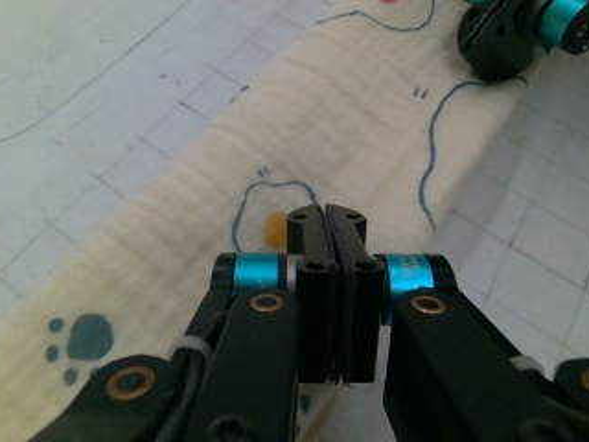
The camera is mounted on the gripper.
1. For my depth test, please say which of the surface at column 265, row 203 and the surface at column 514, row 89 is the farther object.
surface at column 514, row 89
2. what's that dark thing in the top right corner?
it's a black mechanical part with a shiny blue piece, and it looks like part of another robot arm or gripper.
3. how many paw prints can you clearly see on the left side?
there's one paw print on the left side.
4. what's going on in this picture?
a black robot gripper with shiny blue parts is held over a cream cloth with a printed pattern, which lies on a white surface marked with grid lines.
